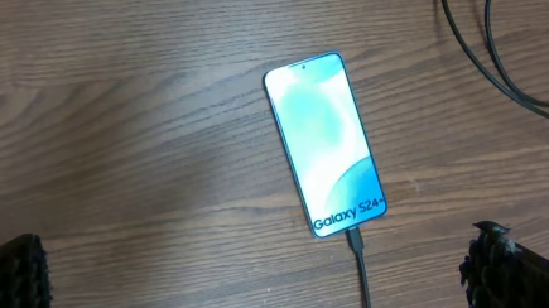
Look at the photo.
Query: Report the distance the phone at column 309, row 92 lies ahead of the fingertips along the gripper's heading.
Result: 10.6 in
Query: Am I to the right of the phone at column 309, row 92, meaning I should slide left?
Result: nope
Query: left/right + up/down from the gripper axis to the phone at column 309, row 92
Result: 2.3 in to the right, 2.9 in down
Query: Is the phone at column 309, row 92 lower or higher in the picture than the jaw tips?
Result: higher
